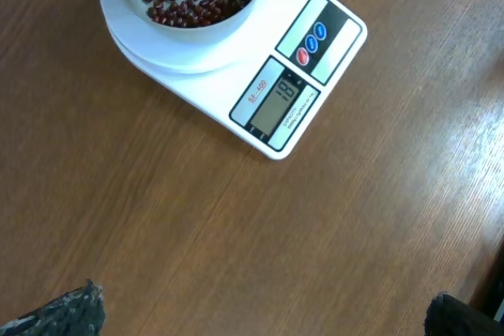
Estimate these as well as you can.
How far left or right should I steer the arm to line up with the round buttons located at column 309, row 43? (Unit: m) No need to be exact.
0.04 m to the right
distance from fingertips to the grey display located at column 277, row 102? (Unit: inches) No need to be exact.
9 in
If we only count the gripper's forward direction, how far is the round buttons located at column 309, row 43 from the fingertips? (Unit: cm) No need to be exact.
27 cm
